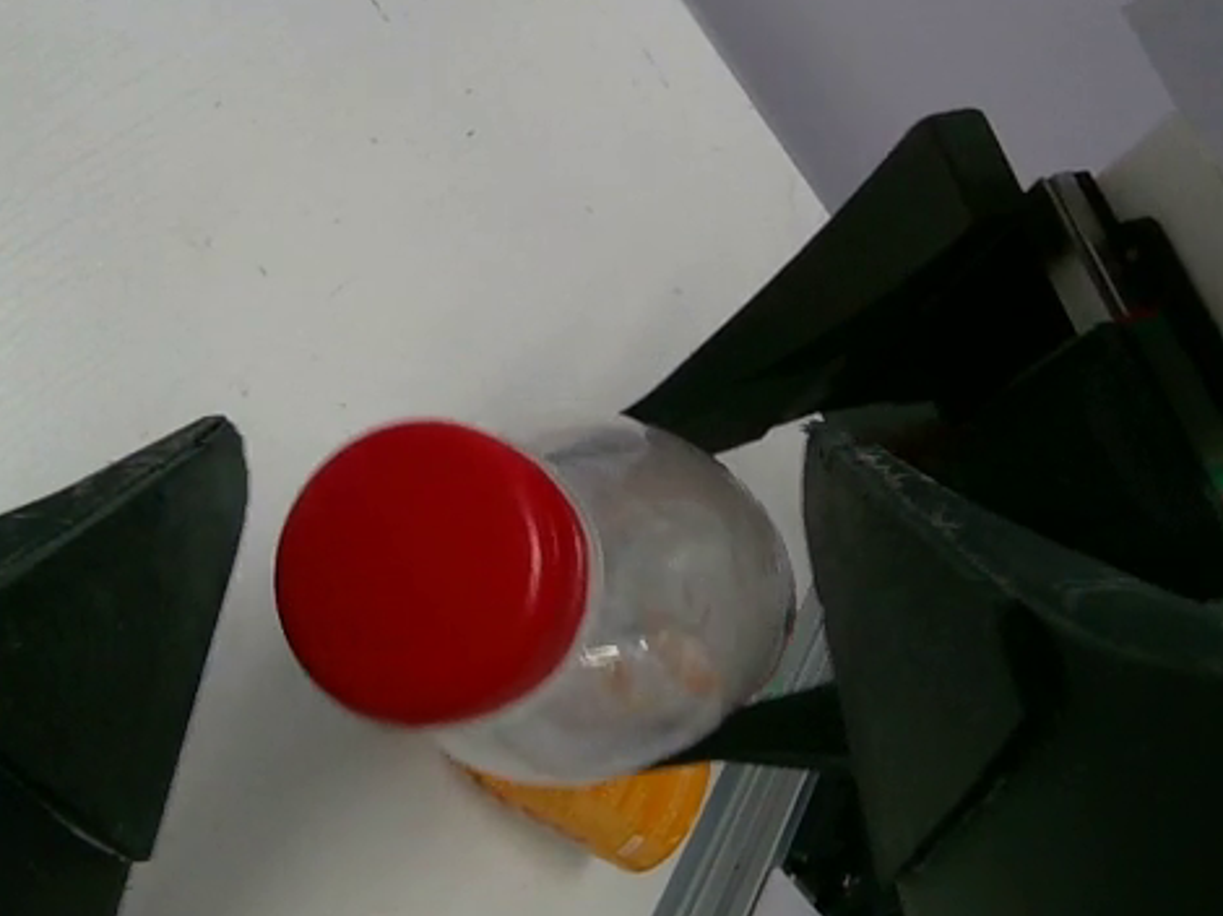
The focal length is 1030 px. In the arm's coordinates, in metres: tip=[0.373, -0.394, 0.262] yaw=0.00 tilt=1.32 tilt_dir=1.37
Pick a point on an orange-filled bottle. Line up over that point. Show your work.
Orange-filled bottle: at (636, 818)
Spot straight below the gripper: (72, 584)
Offset right in the image ~ 0.186 m
Offset up in the image ~ -0.073 m
Image right, in the arm's axes = (cos(yaw), sin(yaw)) = (cos(0.00), sin(0.00)) = (1.000, 0.000)
Image up, in the arm's axes = (-sin(yaw), cos(yaw)) = (0.000, 1.000)
Move = offset right * image right + offset up * image up = 0.186 * (1.000, 0.000) + (-0.073) * (0.000, 1.000) = (0.186, -0.073) m
New position = tip + move = (0.373, -0.394) + (0.186, -0.073) = (0.559, -0.467) m
Length of the move = sqrt(0.186**2 + (-0.073)**2) = 0.200 m
Already lined up (within 0.02 m)? 0.200 >= 0.02, so no
